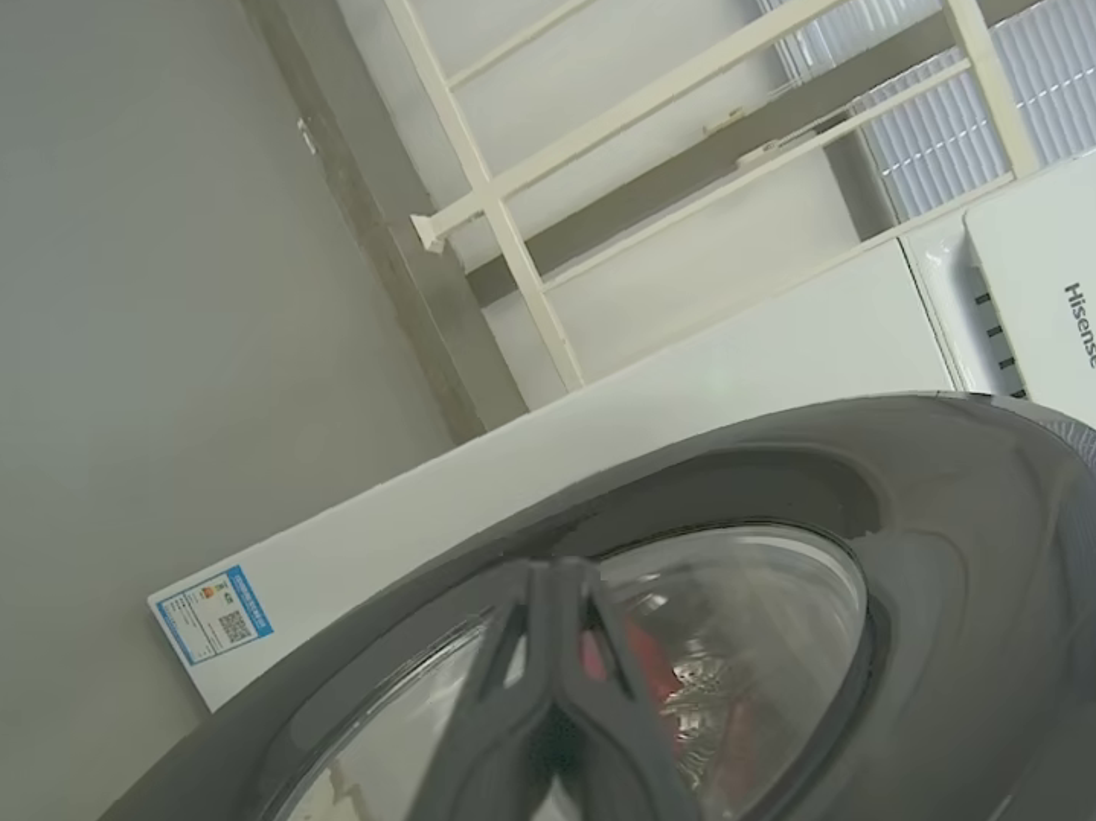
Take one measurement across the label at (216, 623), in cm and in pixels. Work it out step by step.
True size ~ 6.3 cm
Edges: (198, 583), (229, 650)
Size in the image = sqrt((229 - 198)**2 + (650 - 583)**2) = 74 px
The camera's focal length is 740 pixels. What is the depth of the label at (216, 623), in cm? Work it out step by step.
Distance = focal length * true size / size in the image = 740 * 6.3 / 74 = 63.0 cm
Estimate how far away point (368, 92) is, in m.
1.21
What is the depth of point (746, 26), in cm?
107.7
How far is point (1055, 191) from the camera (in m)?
0.42
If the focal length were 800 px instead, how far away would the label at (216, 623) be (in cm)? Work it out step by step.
Distance = focal length * true size / size in the image = 800 * 6.3 / 74 = 68.1 cm
